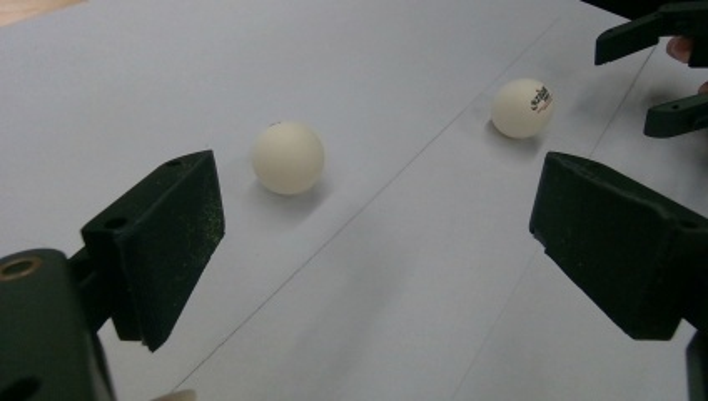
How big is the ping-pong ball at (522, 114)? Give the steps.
Real size ≈ 3.8 cm
Opposite edges: (522, 79), (522, 137)
Size in pixels = 137 - 79 = 58 px
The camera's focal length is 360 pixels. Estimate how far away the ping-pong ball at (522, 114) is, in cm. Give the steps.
Depth = focal length · real size / size in pixels = 360 · 3.8 / 58 = 23.6 cm
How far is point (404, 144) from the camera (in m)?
0.246
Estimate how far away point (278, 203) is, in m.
0.206
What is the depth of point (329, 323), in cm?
17.1
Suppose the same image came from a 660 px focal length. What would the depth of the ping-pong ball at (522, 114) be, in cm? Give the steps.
Depth = focal length · real size / size in pixels = 660 · 3.8 / 58 = 43.2 cm
